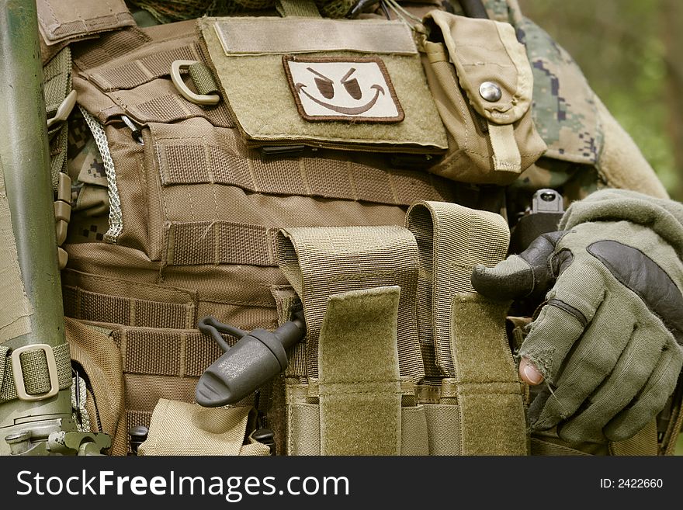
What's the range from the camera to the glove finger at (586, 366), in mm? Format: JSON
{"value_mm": 732}
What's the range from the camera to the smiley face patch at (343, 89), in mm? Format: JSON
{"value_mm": 818}
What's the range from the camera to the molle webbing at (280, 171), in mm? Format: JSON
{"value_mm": 799}
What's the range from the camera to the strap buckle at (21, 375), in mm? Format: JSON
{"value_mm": 706}
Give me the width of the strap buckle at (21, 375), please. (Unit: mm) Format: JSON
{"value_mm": 30}
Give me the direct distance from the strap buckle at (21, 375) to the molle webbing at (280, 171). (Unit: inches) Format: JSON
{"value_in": 7.9}
